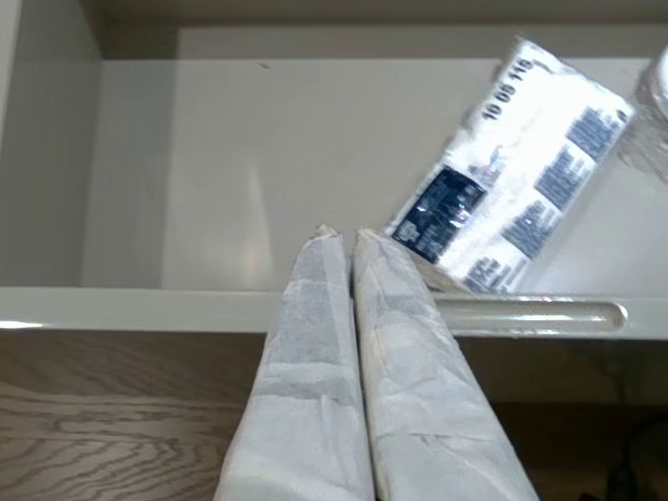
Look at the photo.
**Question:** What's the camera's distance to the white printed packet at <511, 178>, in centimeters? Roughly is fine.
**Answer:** 50 cm.

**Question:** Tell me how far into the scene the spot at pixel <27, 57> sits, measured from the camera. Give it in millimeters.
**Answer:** 407 mm.

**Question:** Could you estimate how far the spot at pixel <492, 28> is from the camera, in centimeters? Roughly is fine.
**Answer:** 58 cm.

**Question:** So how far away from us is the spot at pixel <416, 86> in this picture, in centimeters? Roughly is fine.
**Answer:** 56 cm.

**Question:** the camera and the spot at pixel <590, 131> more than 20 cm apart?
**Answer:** Yes.

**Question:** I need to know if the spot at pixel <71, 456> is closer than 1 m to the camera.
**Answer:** Yes.

